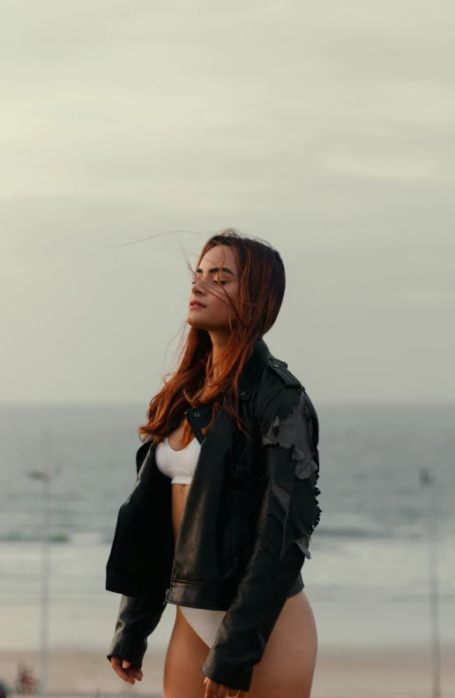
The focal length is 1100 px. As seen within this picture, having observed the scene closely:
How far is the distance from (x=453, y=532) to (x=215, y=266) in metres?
39.4

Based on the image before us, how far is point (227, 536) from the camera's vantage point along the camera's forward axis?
8.93 ft

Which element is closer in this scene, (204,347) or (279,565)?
(279,565)

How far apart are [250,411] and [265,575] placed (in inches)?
16.7

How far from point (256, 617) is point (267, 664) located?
0.73 ft

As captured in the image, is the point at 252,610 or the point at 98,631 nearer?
the point at 252,610

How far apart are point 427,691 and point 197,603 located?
18371 millimetres

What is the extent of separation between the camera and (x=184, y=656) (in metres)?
2.86

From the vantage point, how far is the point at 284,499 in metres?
2.67

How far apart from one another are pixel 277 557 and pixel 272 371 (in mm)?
495

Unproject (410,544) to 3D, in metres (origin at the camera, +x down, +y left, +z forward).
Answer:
(6.71, -6.30, 37.84)

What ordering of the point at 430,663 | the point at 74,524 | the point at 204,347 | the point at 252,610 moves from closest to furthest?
the point at 252,610 → the point at 204,347 → the point at 430,663 → the point at 74,524

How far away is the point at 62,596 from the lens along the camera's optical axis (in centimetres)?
2789

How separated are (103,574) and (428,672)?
1198cm

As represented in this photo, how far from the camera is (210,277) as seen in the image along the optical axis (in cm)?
295

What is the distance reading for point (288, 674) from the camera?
277 centimetres

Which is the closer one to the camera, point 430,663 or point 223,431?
point 223,431

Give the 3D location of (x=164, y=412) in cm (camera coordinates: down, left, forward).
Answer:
(17, 17, 298)

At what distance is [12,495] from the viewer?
51.8m

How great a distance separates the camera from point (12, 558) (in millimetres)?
33781

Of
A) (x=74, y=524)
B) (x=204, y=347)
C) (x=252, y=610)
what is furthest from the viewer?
(x=74, y=524)

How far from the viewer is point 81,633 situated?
23969 millimetres

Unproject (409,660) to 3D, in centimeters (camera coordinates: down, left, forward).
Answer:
(613, -358, 2162)
